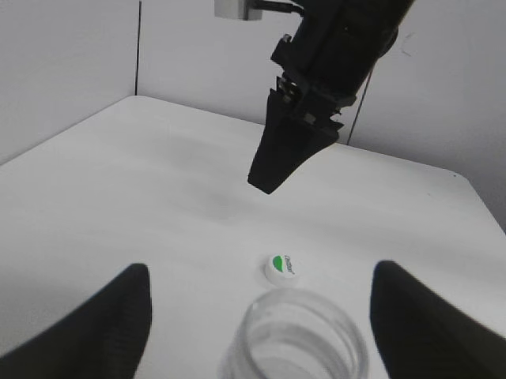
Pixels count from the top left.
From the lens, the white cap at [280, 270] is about 35cm away.
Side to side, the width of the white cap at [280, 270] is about 3cm.
